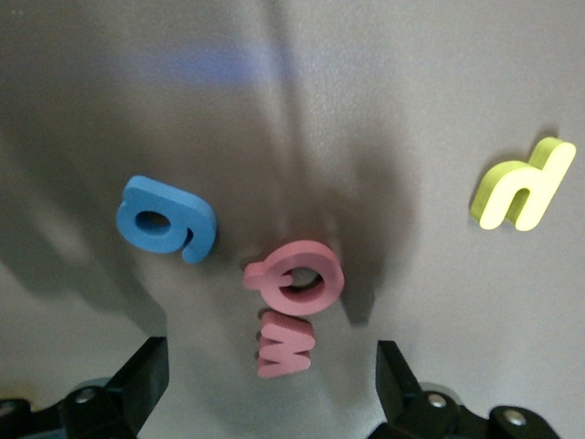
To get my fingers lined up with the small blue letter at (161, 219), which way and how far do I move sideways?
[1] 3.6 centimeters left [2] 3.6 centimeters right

[1] 3.6 centimeters left

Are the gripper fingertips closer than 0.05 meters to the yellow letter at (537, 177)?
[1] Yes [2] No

[2] No

